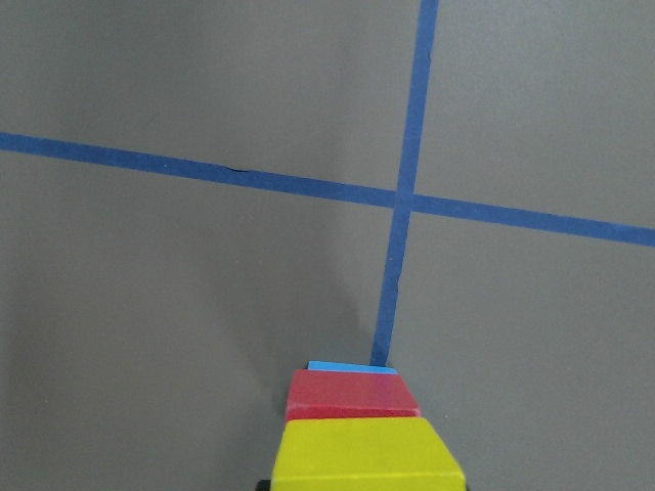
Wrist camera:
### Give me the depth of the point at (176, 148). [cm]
26.7 cm.

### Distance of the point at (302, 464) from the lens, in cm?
15.1 cm.

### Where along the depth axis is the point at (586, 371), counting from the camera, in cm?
27.4 cm.

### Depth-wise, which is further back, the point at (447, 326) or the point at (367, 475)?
The point at (447, 326).

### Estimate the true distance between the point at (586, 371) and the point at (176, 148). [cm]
26.7 cm.

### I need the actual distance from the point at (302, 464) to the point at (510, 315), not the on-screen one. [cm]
16.8 cm.

